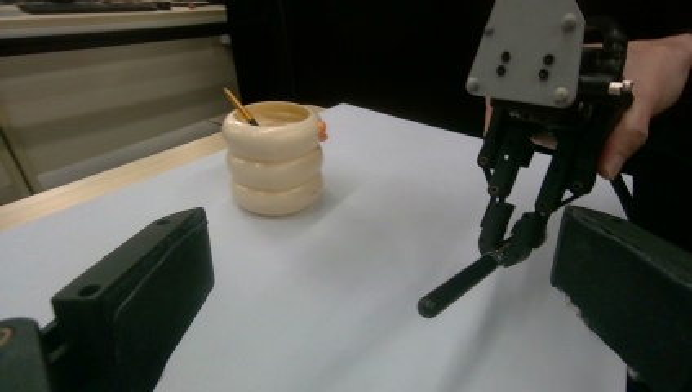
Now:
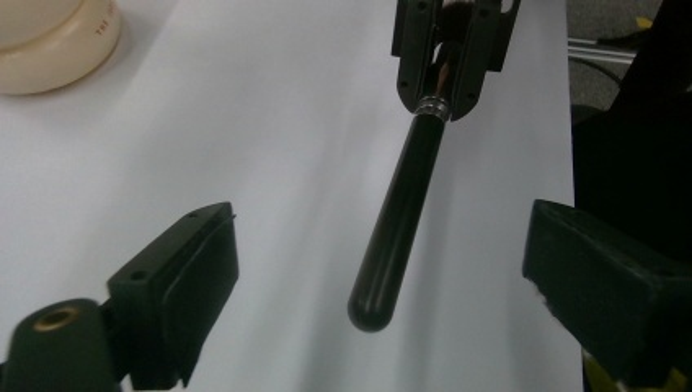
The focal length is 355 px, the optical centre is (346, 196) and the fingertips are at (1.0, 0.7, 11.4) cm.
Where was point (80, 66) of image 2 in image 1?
[293, 207]
